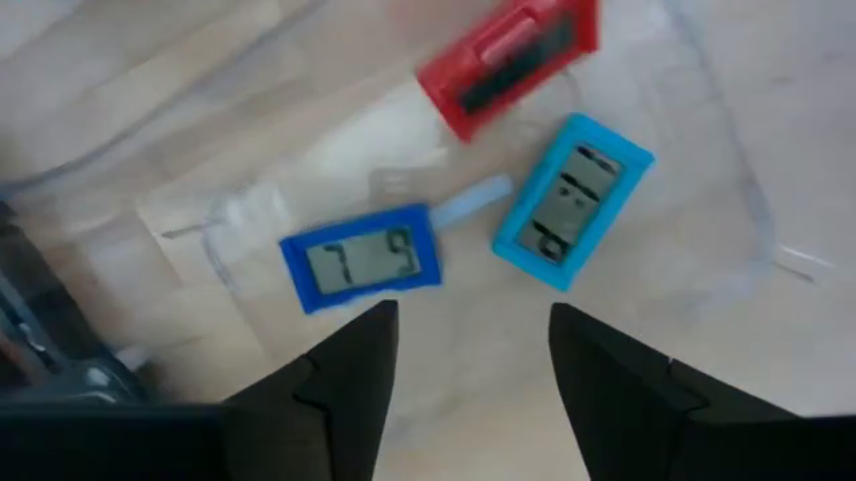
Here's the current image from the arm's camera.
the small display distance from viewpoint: 7.1 inches.
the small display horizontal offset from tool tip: Left by 1.5 inches.
